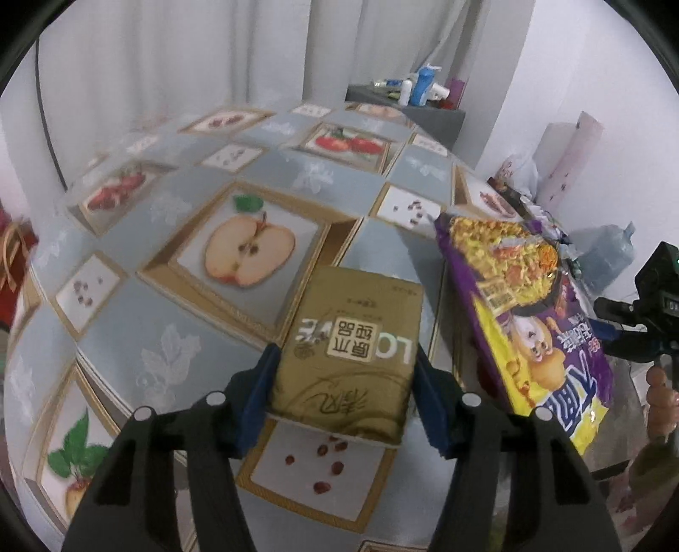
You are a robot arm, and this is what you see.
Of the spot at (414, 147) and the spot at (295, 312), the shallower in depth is the spot at (295, 312).
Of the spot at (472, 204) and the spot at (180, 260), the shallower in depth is the spot at (180, 260).
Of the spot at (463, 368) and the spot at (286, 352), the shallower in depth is the spot at (286, 352).
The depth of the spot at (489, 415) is 64 mm.
